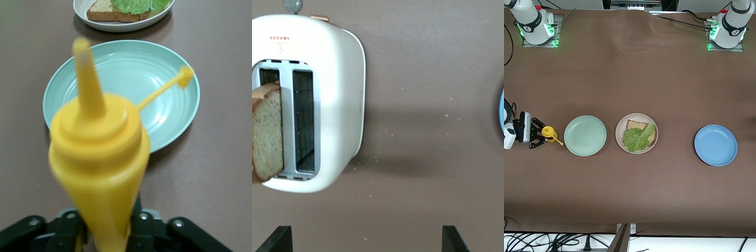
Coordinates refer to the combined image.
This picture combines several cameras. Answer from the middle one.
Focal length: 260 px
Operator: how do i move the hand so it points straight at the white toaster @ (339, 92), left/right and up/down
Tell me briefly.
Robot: Go 42 mm left and 99 mm up.
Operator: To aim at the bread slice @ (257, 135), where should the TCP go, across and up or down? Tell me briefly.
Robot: You'd go 122 mm left and 52 mm up.
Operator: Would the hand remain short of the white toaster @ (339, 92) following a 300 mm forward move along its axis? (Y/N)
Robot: N.
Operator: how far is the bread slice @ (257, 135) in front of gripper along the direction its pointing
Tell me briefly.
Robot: 105 mm forward.
